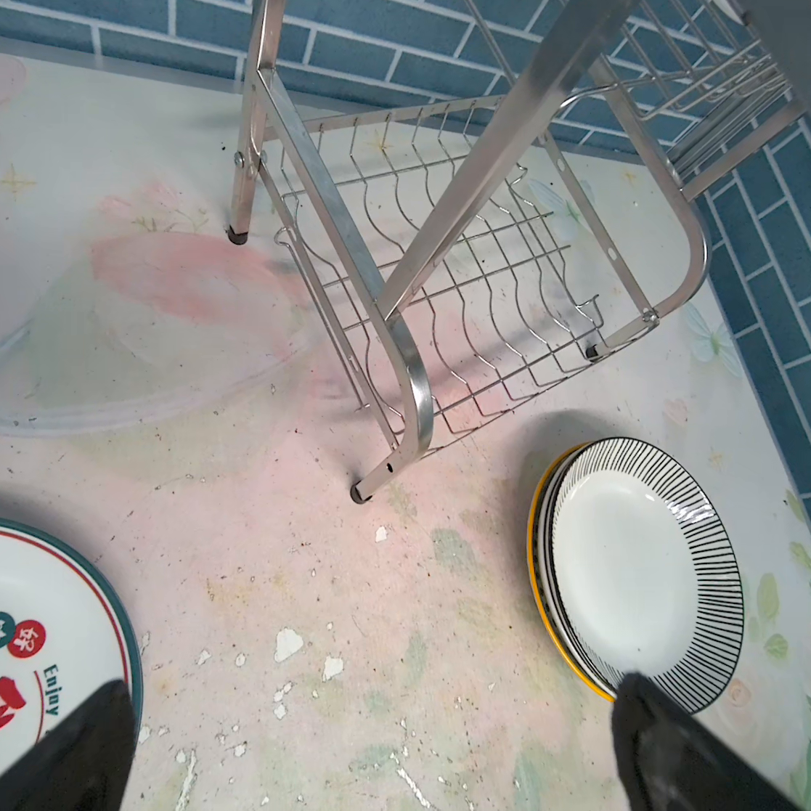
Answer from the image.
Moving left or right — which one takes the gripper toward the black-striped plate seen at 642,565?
right
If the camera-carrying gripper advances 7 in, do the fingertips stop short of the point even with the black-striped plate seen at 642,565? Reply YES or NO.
YES
